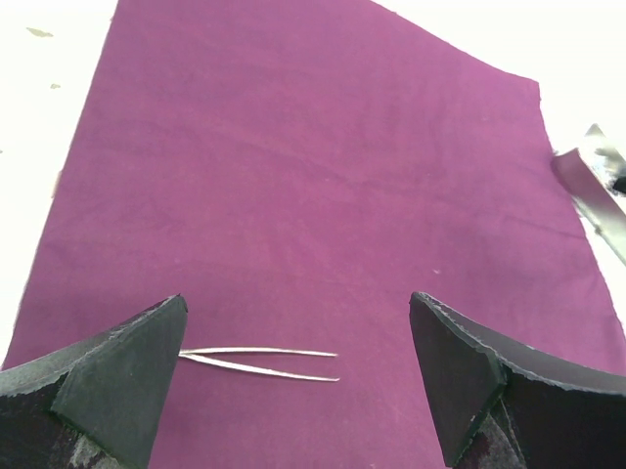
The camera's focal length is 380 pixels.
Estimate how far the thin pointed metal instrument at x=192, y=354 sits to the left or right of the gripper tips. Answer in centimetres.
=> It's 6.8 cm left.
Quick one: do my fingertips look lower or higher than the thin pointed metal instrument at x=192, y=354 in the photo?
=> The fingertips are higher in the photo.
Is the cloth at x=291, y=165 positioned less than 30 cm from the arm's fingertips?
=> yes
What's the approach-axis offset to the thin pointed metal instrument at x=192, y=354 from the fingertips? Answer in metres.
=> Looks like 0.020 m.
